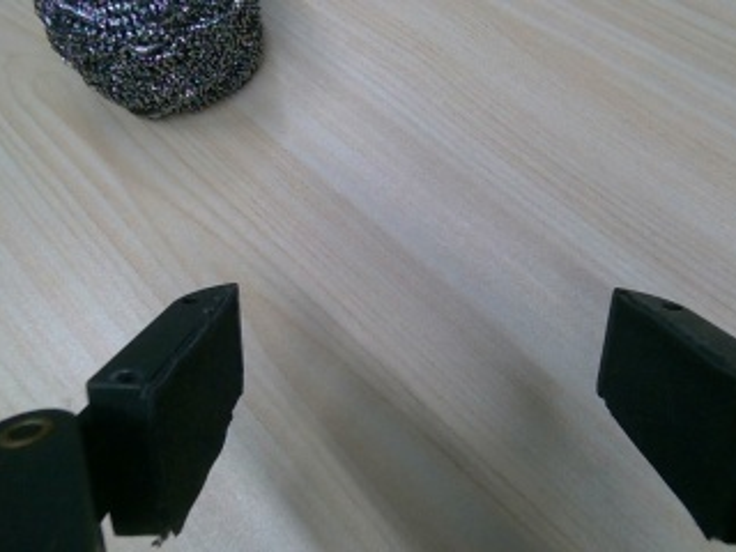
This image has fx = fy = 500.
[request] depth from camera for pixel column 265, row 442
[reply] About 12.4 centimeters
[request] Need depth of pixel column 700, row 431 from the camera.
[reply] About 7.0 centimeters
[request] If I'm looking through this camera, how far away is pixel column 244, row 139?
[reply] About 15.1 centimeters
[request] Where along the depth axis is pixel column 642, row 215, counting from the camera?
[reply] About 13.4 centimeters
